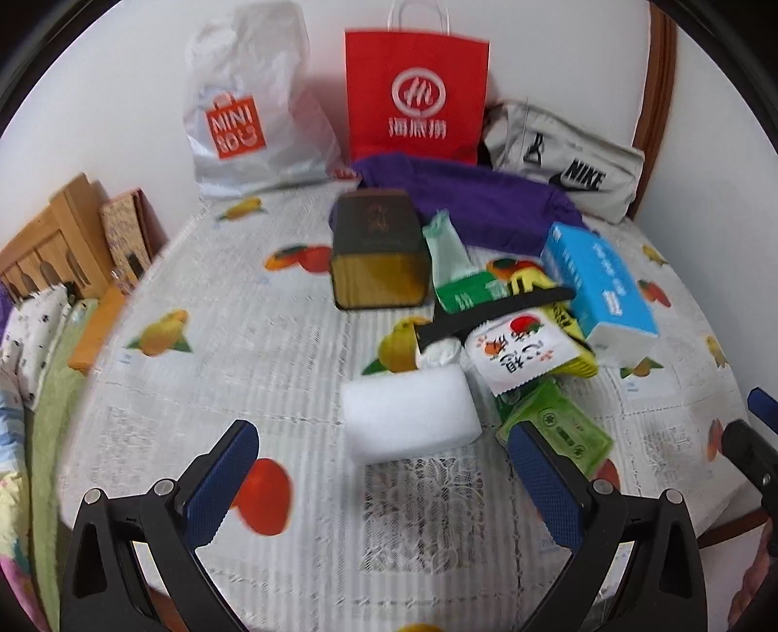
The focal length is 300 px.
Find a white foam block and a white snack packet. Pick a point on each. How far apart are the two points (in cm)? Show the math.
White foam block: pixel (410, 418), depth ≈ 16.9 cm
White snack packet: pixel (517, 350), depth ≈ 17.6 cm
Difference across the image ≈ 7.9 cm
Depth difference = 17.6 - 16.9 = 0.7 cm
Total distance = sqrt(difference across the image^2 + depth difference^2) = sqrt(7.9^2 + 0.7^2) = 7.9 cm
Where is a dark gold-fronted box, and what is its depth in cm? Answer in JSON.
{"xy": [380, 253], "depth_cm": 22.1}
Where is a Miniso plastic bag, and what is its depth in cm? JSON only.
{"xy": [248, 107], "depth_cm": 28.5}
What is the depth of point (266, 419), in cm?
19.8
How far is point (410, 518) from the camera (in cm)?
15.9
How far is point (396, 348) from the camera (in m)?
0.241
